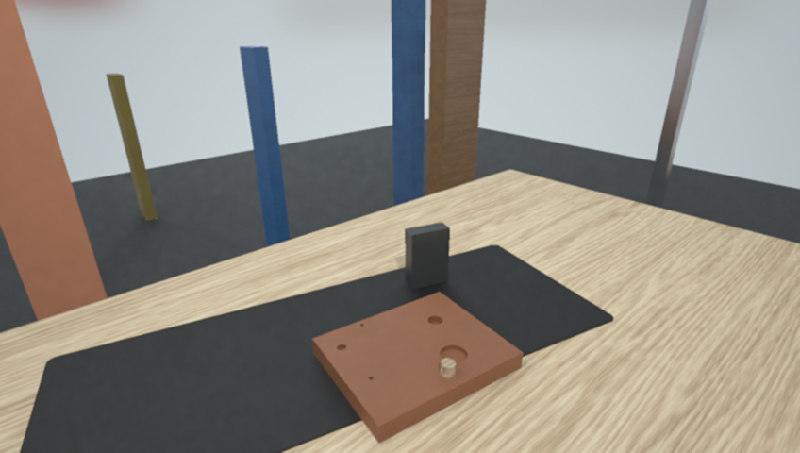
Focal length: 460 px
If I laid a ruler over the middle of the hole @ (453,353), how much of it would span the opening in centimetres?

2.7 centimetres

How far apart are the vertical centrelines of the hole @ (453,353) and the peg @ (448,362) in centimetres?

2.8 centimetres

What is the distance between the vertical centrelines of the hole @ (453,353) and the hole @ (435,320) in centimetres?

5.9 centimetres

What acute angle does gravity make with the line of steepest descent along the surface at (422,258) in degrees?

0°

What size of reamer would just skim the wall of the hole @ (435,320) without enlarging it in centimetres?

1.7 centimetres

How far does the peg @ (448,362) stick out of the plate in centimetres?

1.2 centimetres

